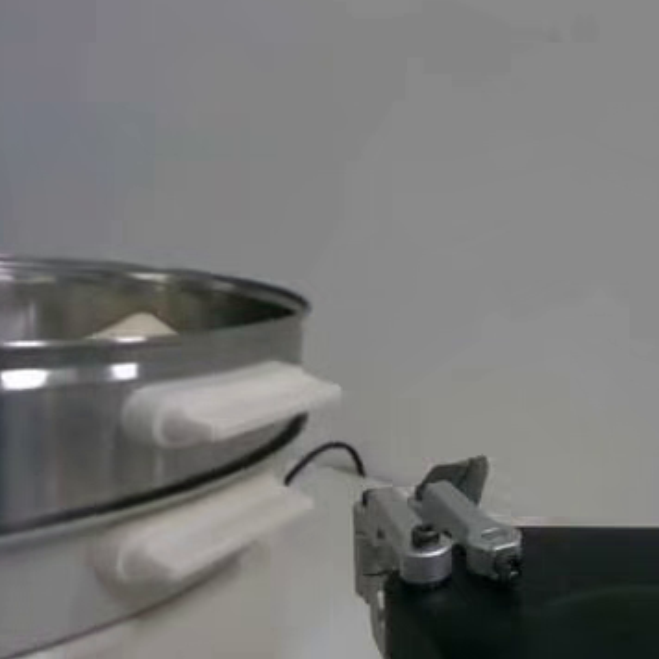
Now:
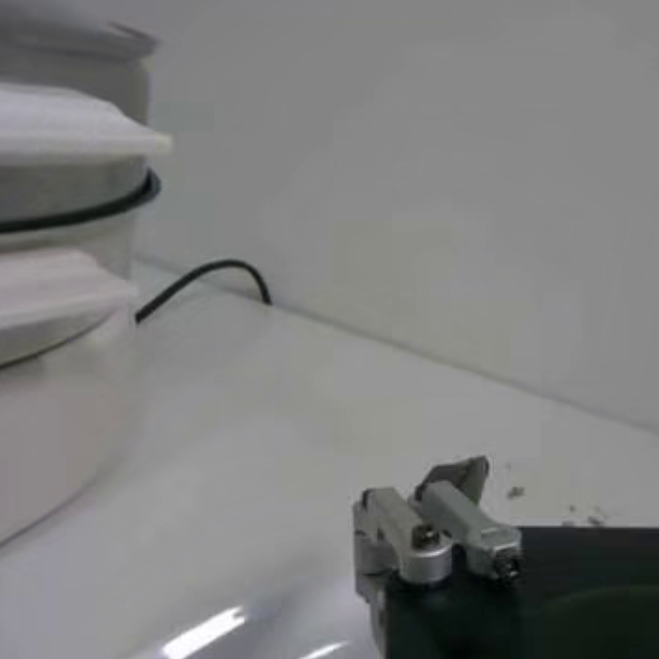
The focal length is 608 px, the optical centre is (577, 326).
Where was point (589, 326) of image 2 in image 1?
[650, 472]
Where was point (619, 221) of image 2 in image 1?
out of view
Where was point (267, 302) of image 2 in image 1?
[361, 474]
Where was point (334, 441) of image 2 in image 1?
hidden
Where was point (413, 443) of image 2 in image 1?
hidden
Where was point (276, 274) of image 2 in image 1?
[369, 449]
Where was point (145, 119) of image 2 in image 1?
[301, 361]
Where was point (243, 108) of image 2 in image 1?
[340, 313]
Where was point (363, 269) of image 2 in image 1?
[445, 438]
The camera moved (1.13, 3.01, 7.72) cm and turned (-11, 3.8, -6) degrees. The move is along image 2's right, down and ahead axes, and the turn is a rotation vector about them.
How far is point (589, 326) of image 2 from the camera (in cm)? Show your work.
Same point in image 1: (650, 472)
Lens distortion: small
Corrected for the turn = (650, 472) rotated by (11, -3.8, 6) degrees = (599, 357)
Disparity in y = 357 - 326 = 31 px
Pixels from centre = 357 - 326 = 31 px
Depth = (focal length * move down - pixels from centre * move ahead) / disparity = (608 * 3.01 - 31 * 7.72) / 31 = (1830.08 - 239.32) / 31 = 1590.76 / 31 = 51.3 cm
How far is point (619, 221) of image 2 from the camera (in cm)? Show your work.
Same point in image 1: out of view, so can't triangulate
Depth by eye ≈ 48.3 cm
